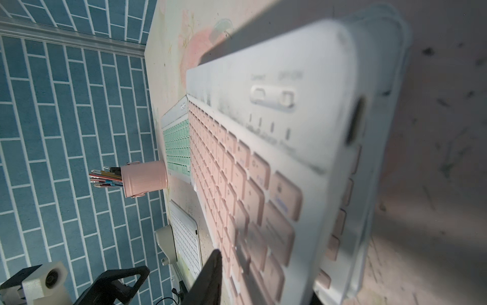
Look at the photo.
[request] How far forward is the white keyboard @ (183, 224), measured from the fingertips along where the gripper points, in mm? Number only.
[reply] 252
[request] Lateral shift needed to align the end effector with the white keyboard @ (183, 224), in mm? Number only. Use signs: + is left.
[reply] 159
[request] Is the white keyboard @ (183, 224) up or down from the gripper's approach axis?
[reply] down
